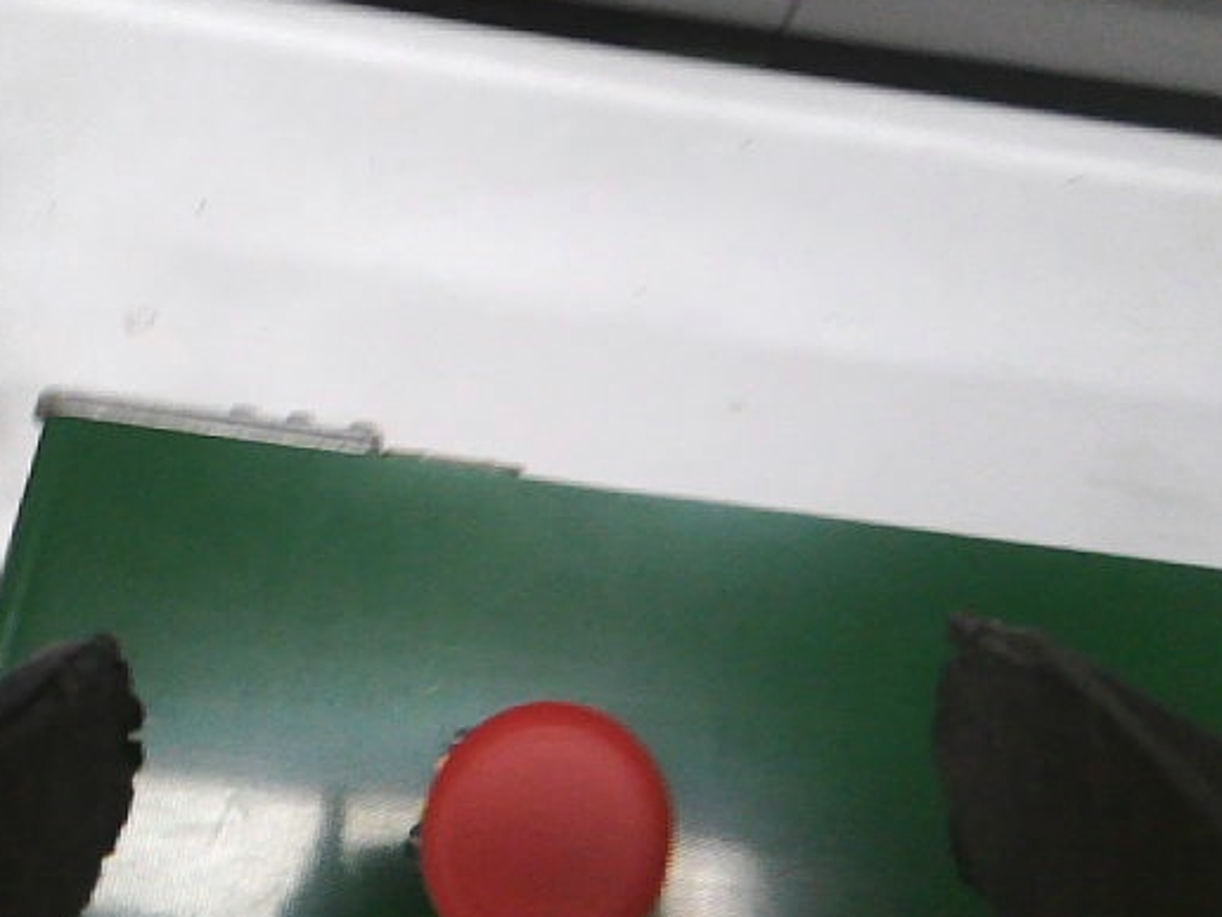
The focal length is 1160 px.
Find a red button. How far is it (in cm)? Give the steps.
Position in the image: (545, 823)
Opposite edges: (424, 812), (666, 861)
Apparent size = sqrt((666 - 424)^2 + (861 - 812)^2) = 247 px
Real size: about 3.6 cm
Depth = focal length * real size / apparent size = 1160 * 3.6 / 247 = 16.9 cm
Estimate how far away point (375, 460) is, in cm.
25.6
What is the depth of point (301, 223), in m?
0.35
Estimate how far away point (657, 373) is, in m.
0.34
